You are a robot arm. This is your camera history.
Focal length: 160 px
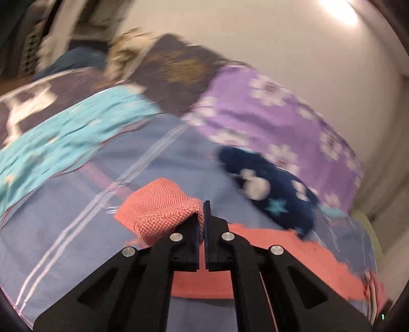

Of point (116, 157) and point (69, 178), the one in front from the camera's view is point (69, 178).
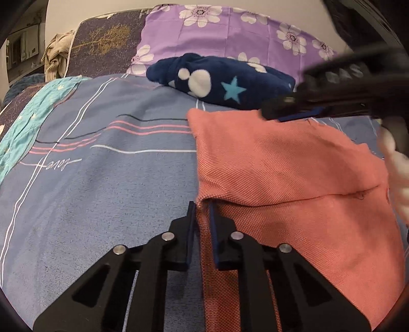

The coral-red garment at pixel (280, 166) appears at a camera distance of 16cm.
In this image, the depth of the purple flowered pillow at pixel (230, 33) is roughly 63cm.
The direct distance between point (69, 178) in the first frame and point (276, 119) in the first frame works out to 99cm.
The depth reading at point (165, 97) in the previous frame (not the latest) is 82cm.
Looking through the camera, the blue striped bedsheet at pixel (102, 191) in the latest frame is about 13cm away.
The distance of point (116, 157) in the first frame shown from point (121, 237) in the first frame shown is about 20cm.
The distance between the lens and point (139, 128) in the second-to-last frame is 42cm.
